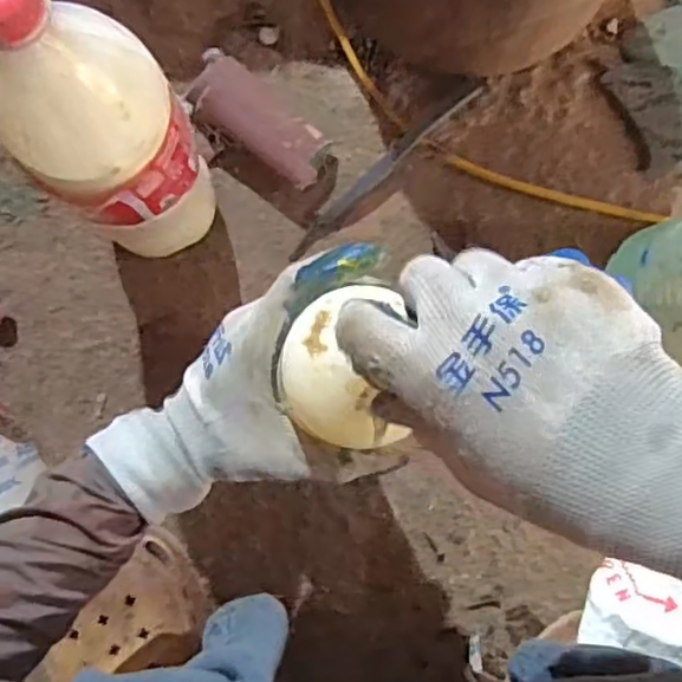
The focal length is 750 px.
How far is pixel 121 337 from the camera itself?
23.53 inches

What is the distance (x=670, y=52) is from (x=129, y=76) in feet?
1.551

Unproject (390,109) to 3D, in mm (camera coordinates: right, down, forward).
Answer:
(42, -189, 613)

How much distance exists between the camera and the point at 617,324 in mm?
240

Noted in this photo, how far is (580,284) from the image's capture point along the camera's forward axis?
0.249 metres

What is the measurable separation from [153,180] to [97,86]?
76 millimetres

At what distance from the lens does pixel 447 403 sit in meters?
0.242

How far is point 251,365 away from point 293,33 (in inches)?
13.96

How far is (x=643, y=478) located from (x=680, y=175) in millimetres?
475

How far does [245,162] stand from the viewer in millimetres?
609

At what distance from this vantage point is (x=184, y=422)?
392 millimetres

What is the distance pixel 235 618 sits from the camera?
413mm

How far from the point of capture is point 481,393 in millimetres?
237

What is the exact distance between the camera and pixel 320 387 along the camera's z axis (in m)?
0.339

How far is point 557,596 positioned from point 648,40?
0.474 m

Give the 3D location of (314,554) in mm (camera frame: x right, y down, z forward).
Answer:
(-19, 174, 603)

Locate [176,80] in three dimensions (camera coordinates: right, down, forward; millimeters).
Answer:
(-126, -202, 594)
